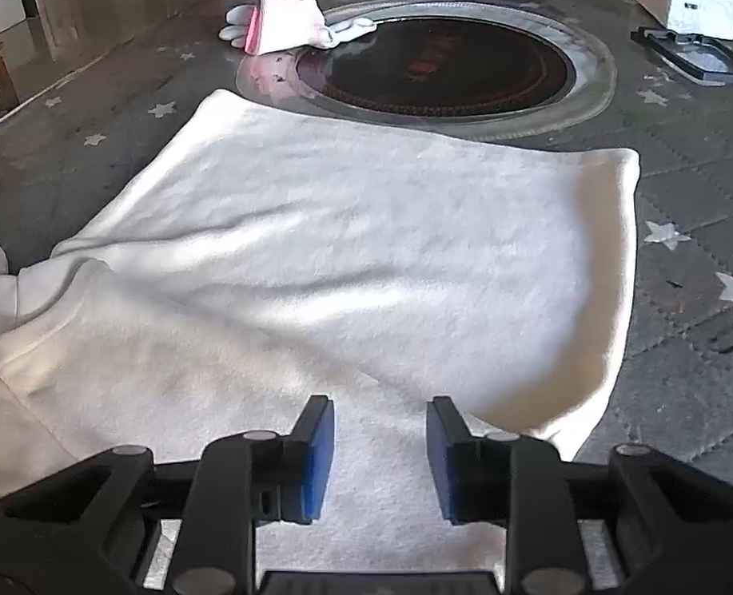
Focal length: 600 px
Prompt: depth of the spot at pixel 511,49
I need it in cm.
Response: 48.5 centimeters

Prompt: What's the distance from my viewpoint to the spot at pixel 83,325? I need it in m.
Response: 0.257 meters

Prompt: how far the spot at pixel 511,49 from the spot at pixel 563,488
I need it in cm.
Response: 48.7 centimeters

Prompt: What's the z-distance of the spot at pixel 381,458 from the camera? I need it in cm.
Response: 19.9 centimeters

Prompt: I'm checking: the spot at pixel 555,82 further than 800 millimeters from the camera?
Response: nope

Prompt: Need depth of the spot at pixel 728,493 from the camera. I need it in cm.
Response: 6.9 centimeters

